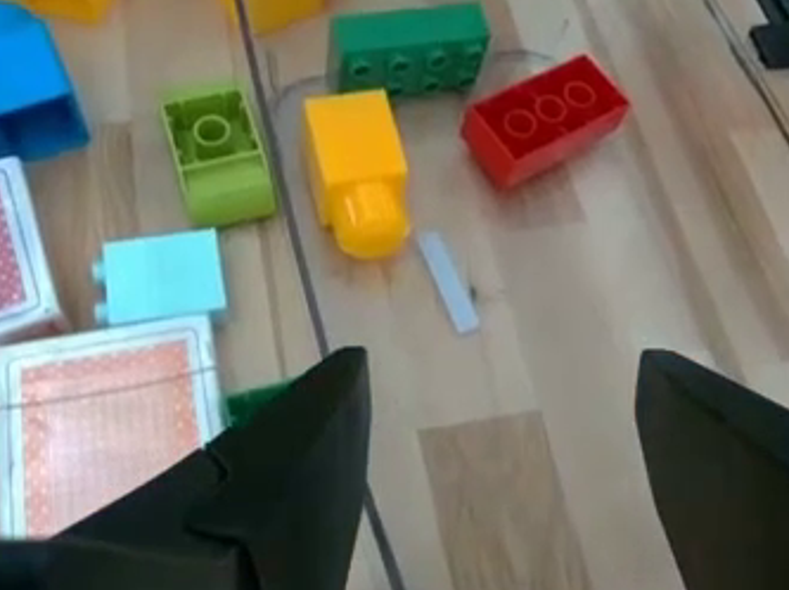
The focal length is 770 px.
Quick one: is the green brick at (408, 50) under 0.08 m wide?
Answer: yep
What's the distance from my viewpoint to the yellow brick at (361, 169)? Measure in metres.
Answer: 0.276 m
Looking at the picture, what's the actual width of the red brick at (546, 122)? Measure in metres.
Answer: 0.039 m
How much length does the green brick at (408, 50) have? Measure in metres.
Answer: 0.065 m
